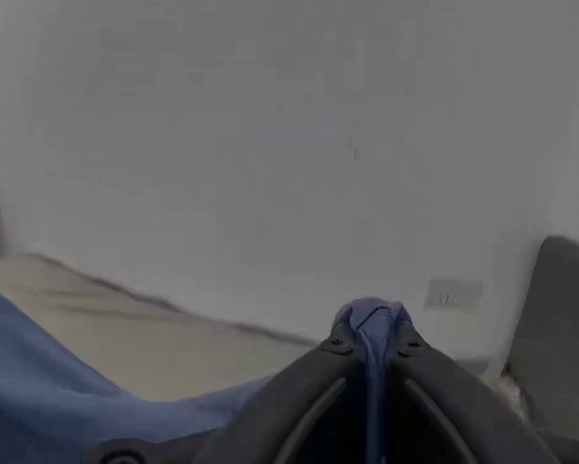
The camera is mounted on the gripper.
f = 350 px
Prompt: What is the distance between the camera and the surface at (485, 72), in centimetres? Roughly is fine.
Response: Approx. 85 cm

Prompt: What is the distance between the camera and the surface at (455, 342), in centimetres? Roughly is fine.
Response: Approx. 106 cm

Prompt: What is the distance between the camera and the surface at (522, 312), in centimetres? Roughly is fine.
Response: Approx. 95 cm

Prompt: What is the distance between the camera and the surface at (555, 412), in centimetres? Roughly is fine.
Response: Approx. 65 cm

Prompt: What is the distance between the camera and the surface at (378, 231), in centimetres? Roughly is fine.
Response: Approx. 103 cm

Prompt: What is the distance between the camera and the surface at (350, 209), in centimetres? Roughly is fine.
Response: Approx. 103 cm

